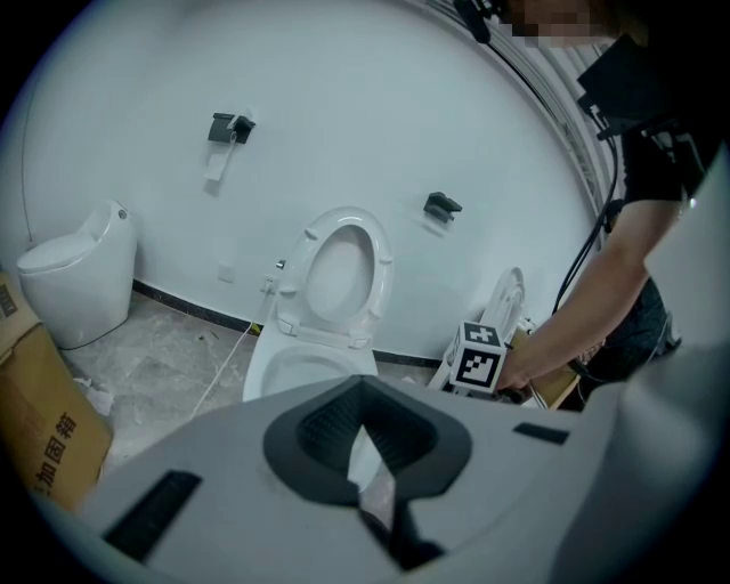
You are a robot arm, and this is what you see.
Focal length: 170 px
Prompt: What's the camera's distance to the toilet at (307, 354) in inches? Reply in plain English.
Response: 20.7 inches or so.

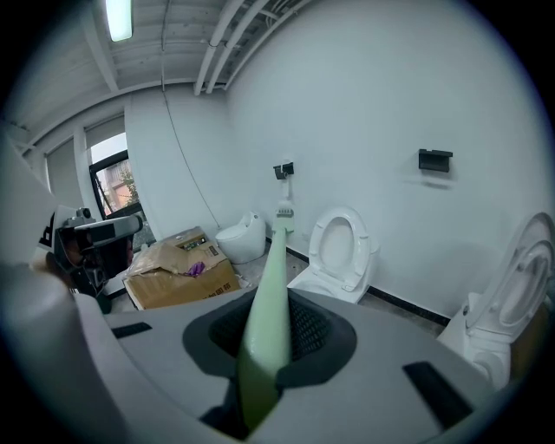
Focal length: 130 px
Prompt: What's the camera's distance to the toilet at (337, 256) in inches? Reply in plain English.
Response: 29.0 inches or so.

